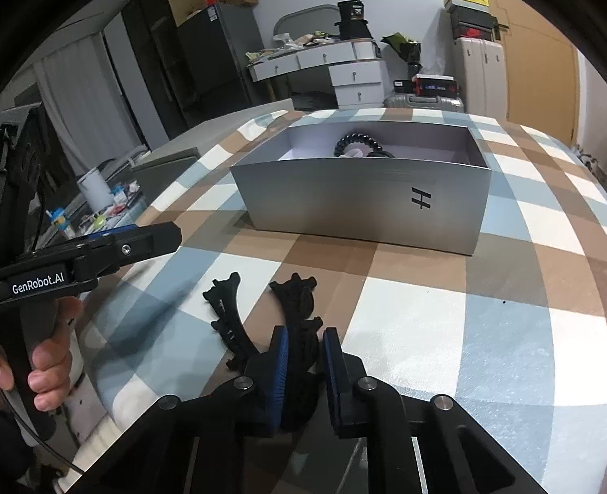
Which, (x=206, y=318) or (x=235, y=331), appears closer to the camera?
(x=235, y=331)

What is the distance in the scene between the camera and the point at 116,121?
2204mm

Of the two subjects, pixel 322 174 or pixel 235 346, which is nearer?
pixel 235 346

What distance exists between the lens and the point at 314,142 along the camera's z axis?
0.240m

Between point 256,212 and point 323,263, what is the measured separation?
7.5cm

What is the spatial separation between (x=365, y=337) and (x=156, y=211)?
0.353 m

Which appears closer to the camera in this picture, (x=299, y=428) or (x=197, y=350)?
(x=299, y=428)

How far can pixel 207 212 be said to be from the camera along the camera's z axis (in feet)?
0.923

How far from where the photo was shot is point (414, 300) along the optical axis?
0.131 meters

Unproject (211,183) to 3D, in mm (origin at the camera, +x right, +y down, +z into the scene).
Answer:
(-142, -100, 359)

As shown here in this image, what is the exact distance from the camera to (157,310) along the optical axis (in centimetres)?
17.7

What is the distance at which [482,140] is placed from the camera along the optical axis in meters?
0.287

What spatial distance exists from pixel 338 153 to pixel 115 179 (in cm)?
161.7

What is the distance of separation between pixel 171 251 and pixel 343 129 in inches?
7.23

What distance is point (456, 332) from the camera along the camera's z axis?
10.8 cm

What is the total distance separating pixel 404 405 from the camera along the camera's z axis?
6.4cm

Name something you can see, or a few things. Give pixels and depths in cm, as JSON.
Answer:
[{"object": "open silver-grey cardboard box", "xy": [360, 199], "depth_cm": 15.6}]

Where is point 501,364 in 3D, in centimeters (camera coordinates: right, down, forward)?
(10.1, 5.6, 8.5)
